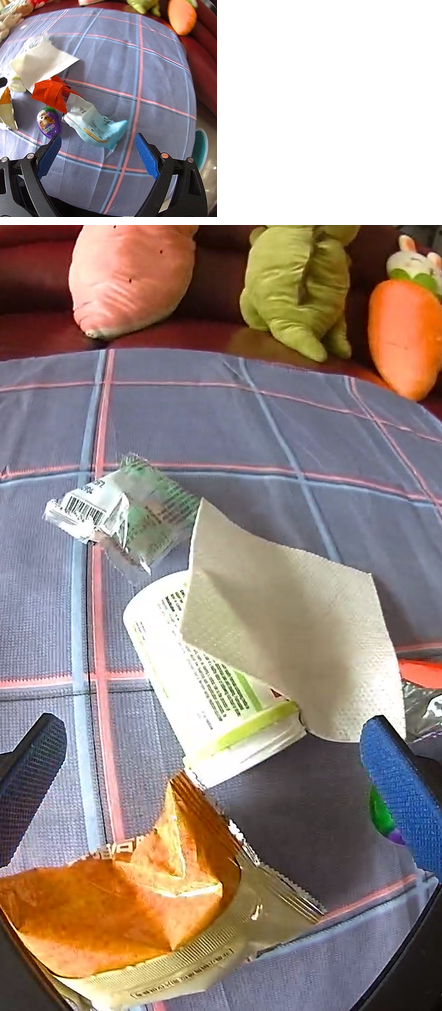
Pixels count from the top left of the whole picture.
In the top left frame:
Measured from the camera, the red wrapper at x=51, y=94 is 132 millimeters away.
Of the light blue pouch at x=98, y=128 and the napkin at x=43, y=65, the camera is closer to the light blue pouch.
With the point at x=129, y=149 set to zero depth, the point at x=123, y=84 sits at 30 millimeters.
Along the camera's viewing axis, the purple egg-shaped pack at x=49, y=123 is 166 millimeters out.
Comparing how far the point at x=125, y=37 and the point at x=129, y=88 are from the camera, the farther is the point at x=125, y=37.
The camera is separated from the point at x=125, y=54 by 243 millimeters.
From where the picture was taken, the point at x=68, y=64 is about 208 millimeters away.
The camera is separated from the point at x=172, y=113 by 218 millimeters.
